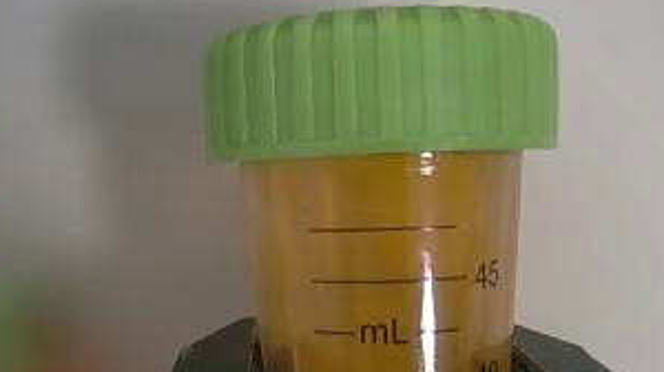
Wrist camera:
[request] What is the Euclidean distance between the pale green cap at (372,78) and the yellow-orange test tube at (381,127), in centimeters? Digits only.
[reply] 0.4
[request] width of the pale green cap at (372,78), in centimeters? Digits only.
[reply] 1.2
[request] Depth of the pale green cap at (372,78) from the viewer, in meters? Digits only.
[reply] 0.075
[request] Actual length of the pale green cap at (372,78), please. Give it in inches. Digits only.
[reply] 1.3
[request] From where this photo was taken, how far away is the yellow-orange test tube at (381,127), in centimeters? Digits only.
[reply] 7.6
